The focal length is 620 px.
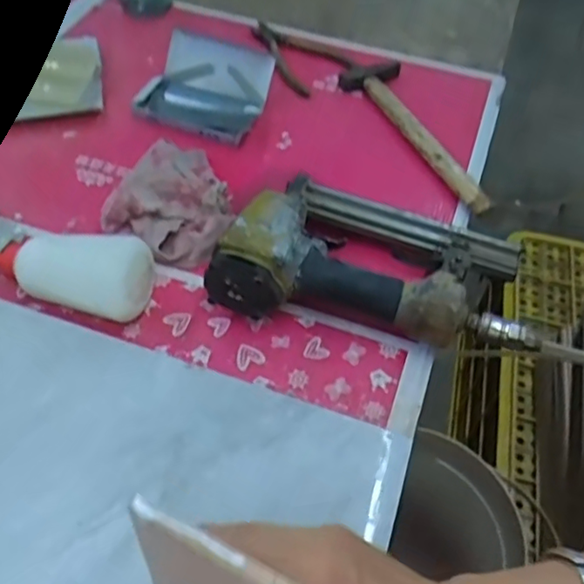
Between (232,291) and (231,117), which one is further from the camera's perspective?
(231,117)

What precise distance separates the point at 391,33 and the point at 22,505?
78.7 cm

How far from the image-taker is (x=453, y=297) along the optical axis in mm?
461

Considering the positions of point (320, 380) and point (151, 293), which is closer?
point (320, 380)

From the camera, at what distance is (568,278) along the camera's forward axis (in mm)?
1097

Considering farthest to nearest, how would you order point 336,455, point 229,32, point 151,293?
point 229,32
point 151,293
point 336,455

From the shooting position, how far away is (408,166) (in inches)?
25.49

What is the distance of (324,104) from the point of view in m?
0.711

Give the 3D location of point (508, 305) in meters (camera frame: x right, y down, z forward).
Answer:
(0.362, 0.023, 1.043)

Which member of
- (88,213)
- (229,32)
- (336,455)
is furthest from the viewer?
(229,32)

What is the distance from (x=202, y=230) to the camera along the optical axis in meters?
0.533

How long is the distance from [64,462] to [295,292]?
20.3cm

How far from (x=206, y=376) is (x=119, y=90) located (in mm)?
390

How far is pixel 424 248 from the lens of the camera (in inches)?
20.93

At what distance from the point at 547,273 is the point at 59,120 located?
828 mm

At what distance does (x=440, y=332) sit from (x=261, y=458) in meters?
0.164

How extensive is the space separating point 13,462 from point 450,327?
319 mm

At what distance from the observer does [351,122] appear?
27.32 inches

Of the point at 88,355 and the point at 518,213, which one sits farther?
the point at 518,213

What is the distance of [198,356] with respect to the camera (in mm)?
482

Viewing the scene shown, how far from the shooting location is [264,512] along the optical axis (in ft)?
1.297

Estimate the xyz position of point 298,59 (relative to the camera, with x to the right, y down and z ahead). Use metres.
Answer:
(0.008, -0.275, 0.738)

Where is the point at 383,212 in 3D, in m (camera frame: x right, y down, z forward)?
(0.081, -0.071, 0.552)
